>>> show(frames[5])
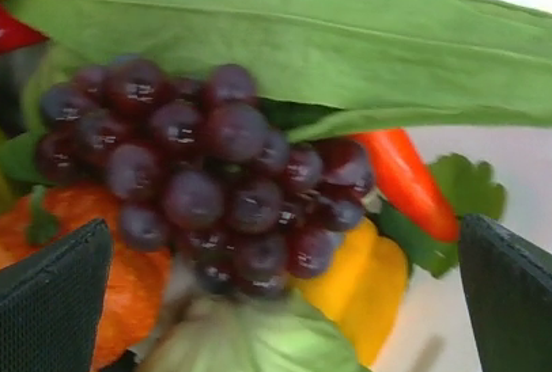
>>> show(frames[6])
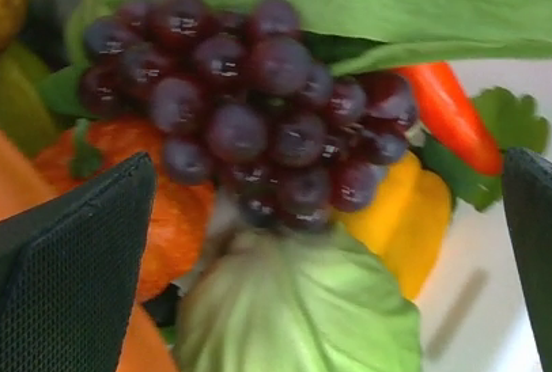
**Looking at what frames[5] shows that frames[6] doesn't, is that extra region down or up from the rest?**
up

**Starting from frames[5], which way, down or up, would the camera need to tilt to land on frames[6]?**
down

